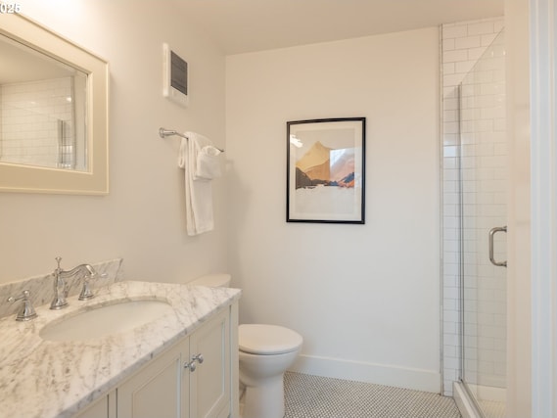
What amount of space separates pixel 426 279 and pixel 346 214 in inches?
27.2

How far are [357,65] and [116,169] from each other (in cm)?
171

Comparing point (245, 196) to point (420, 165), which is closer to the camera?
point (420, 165)

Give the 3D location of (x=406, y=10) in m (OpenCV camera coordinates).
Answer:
(0.79, -1.21, 1.79)

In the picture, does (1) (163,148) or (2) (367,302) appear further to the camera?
(2) (367,302)

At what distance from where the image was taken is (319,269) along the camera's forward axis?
2193 mm

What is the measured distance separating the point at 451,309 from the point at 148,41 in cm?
241

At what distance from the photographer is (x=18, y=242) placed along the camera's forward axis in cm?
103

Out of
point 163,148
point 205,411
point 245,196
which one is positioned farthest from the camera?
point 245,196

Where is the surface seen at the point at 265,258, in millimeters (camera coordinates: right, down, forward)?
(-95, 388, 2320)

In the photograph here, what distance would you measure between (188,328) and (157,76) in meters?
1.36

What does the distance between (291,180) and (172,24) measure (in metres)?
1.21

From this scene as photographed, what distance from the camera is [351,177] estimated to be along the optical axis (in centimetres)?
210

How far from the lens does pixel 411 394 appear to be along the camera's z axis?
1924 mm

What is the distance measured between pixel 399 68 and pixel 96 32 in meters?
1.77

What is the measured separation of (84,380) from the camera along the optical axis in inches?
24.2

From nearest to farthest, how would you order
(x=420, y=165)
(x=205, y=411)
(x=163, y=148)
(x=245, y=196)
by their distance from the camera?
(x=205, y=411) → (x=163, y=148) → (x=420, y=165) → (x=245, y=196)

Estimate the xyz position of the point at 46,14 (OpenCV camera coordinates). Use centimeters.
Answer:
(-84, -70, 111)

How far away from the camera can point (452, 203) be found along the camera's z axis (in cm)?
191

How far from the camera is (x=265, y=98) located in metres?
2.31

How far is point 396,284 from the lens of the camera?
203cm

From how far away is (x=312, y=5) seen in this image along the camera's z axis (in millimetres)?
1777
